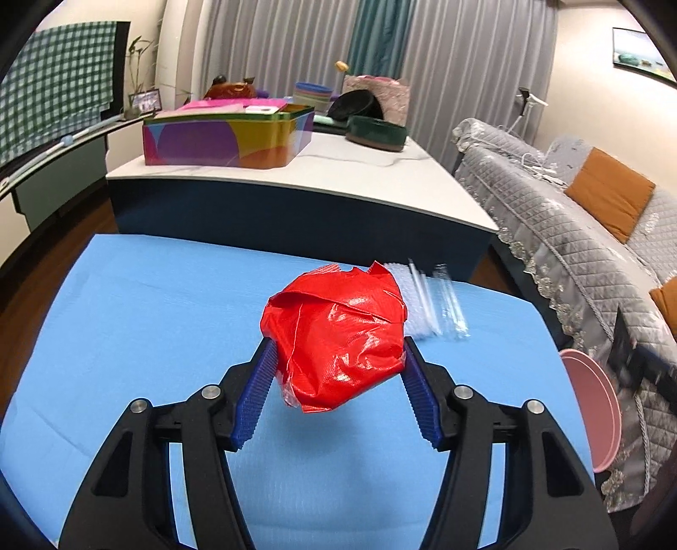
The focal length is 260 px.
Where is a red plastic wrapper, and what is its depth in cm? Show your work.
Position in the image: (337, 325)
Edge pixels: (278, 354), (406, 312)
Apparent size = √((406 − 278)² + (354 − 312)²) = 135 px
Physical size ≈ 6.2 cm
Distance from the camera = focal length × physical size / apparent size = 260 × 6.2 / 135 = 11.9 cm
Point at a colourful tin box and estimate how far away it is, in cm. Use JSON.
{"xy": [240, 140], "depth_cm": 27.5}
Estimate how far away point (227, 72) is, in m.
1.456
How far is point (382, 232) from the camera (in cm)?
30.5
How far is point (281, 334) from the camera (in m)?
0.118
